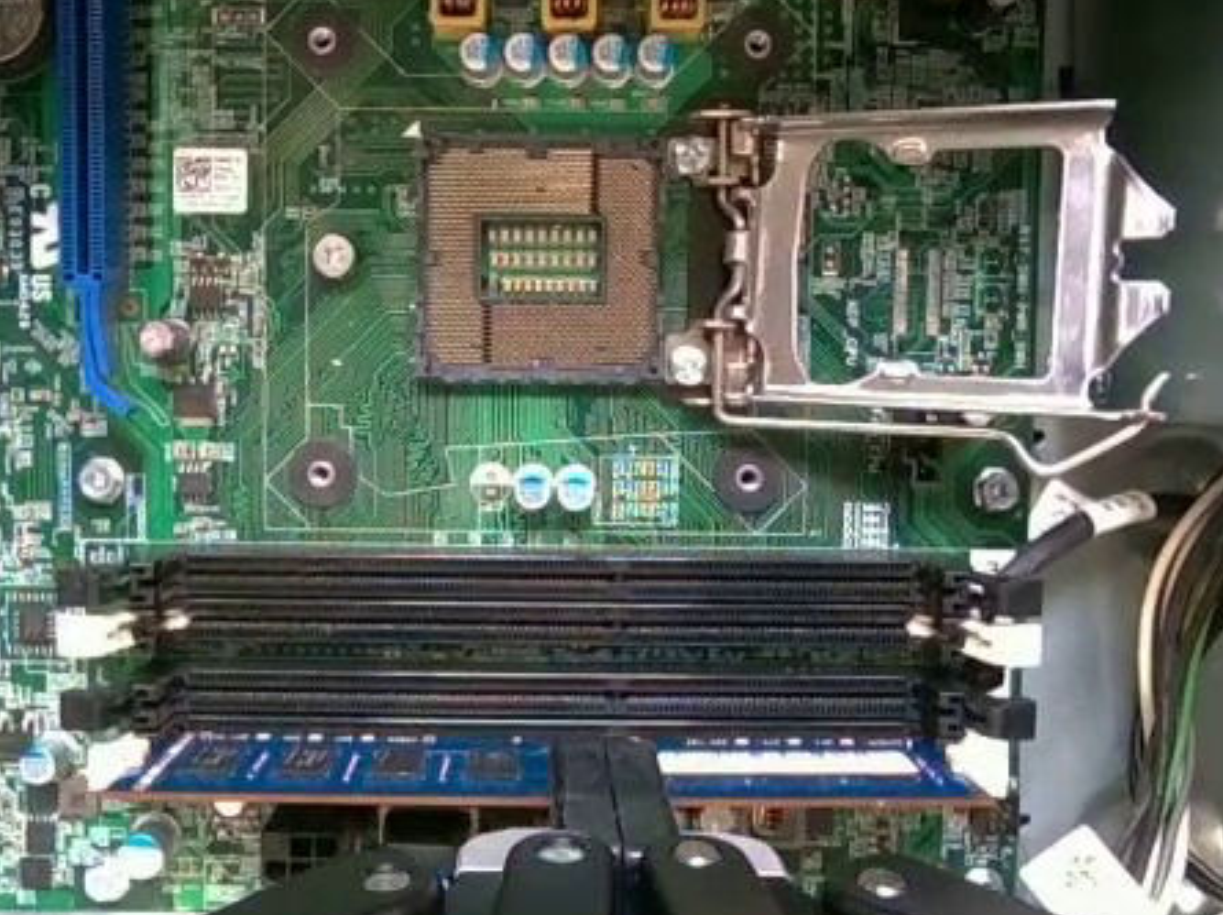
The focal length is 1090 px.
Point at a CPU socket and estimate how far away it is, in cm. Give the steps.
Position in the image: (542, 262)
Edge pixels: (541, 141), (541, 383)
Size in the image = 383 - 141 = 242 px
Physical size: about 4.2 cm
Depth = focal length * physical size / size in the image = 1090 * 4.2 / 242 = 18.9 cm
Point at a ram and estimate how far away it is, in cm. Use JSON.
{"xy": [386, 762], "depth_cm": 17.7}
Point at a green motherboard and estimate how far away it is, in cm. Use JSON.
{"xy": [333, 377], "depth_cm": 19.1}
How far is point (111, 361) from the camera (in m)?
0.184
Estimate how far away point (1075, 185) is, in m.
0.166
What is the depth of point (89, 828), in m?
0.196
